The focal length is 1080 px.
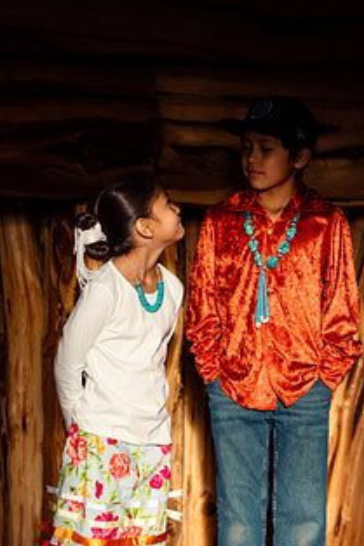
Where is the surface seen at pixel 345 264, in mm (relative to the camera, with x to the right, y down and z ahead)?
(612, -33, 4021)

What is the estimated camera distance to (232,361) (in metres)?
4.02

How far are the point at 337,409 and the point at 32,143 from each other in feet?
5.95

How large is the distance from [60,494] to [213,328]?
83 centimetres

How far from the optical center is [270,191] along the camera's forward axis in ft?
13.4

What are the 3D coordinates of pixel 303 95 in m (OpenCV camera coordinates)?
(0.50, -0.74, 4.46)

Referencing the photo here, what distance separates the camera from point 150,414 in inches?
153

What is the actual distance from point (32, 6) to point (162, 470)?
6.07 feet

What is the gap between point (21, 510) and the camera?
15.2 ft

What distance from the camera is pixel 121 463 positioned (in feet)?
12.6

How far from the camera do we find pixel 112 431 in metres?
3.82

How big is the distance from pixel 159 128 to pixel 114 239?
2.37 ft

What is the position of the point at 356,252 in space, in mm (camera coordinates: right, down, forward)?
(786, -94, 4849)

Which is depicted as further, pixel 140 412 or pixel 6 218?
pixel 6 218

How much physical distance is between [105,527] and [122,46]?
1.87 m

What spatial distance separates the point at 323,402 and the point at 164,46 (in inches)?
60.6

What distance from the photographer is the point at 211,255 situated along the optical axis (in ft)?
13.5

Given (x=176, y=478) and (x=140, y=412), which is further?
(x=176, y=478)

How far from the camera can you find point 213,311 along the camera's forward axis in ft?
13.4

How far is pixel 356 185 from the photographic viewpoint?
4.55 meters
